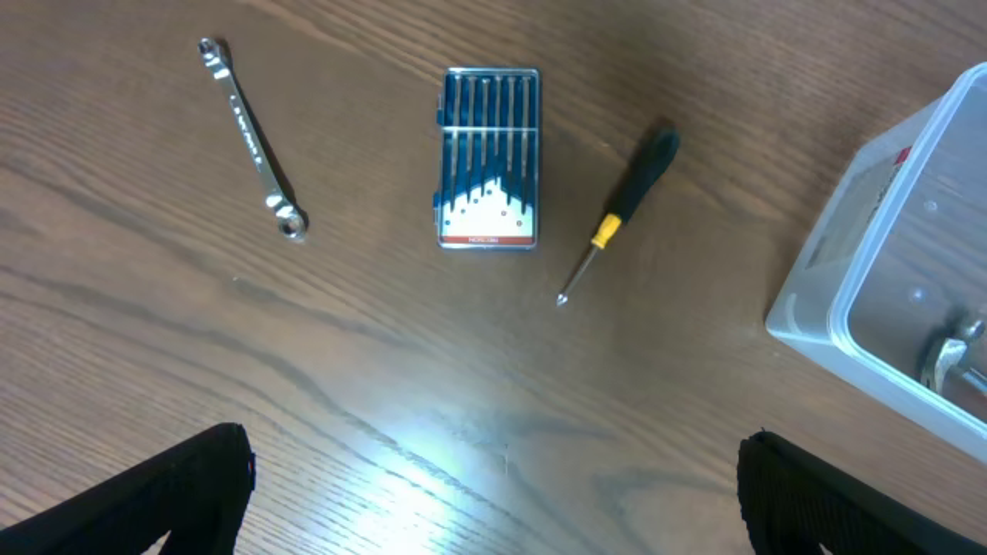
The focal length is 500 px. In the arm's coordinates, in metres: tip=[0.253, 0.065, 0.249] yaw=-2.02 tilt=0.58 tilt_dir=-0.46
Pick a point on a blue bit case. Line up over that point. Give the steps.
Blue bit case: pixel (492, 158)
Going straight down, the gripper lands at: (493, 370)
Error right in the picture ~ -0.001 m
Error up in the picture ~ 0.153 m
Picture right, in the arm's axes = (cos(yaw), sin(yaw)) = (cos(-2.02), sin(-2.02)) = (-0.434, -0.901)
Picture up, in the arm's axes = (-sin(yaw), cos(yaw)) = (0.901, -0.434)
Move = error right * picture right + error up * picture up = -0.001 * (-0.434, -0.901) + 0.153 * (0.901, -0.434) = (0.138, -0.066) m
Target = tip + move = (0.253, 0.065) + (0.138, -0.066) = (0.391, -0.001) m
Distance to move = sqrt(0.138**2 + (-0.066)**2) = 0.153 m
Already lined up (within 0.02 m)? 0.153 >= 0.02, so no
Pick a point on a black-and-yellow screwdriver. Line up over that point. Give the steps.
Black-and-yellow screwdriver: pixel (620, 208)
Going straight down, the gripper lands at: (493, 370)
Error right in the picture ~ 0.091 m
Error up in the picture ~ 0.116 m
Picture right, in the arm's axes = (cos(yaw), sin(yaw)) = (cos(-2.02), sin(-2.02)) = (-0.434, -0.901)
Picture up, in the arm's axes = (-sin(yaw), cos(yaw)) = (0.901, -0.434)
Move = error right * picture right + error up * picture up = 0.091 * (-0.434, -0.901) + 0.116 * (0.901, -0.434) = (0.065, -0.132) m
Target = tip + move = (0.253, 0.065) + (0.065, -0.132) = (0.318, -0.067) m
Distance to move = sqrt(0.065**2 + (-0.132)**2) = 0.147 m
Already lined up (within 0.02 m)? 0.147 >= 0.02, so no
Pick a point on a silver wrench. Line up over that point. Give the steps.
Silver wrench: pixel (253, 139)
Going straight down, the gripper lands at: (493, 370)
Error right in the picture ~ -0.178 m
Error up in the picture ~ 0.167 m
Picture right, in the arm's axes = (cos(yaw), sin(yaw)) = (cos(-2.02), sin(-2.02)) = (-0.434, -0.901)
Picture up, in the arm's axes = (-sin(yaw), cos(yaw)) = (0.901, -0.434)
Move = error right * picture right + error up * picture up = -0.178 * (-0.434, -0.901) + 0.167 * (0.901, -0.434) = (0.228, 0.088) m
Target = tip + move = (0.253, 0.065) + (0.228, 0.088) = (0.481, 0.153) m
Distance to move = sqrt(0.228**2 + 0.088**2) = 0.244 m
Already lined up (within 0.02 m)? 0.244 >= 0.02, so no
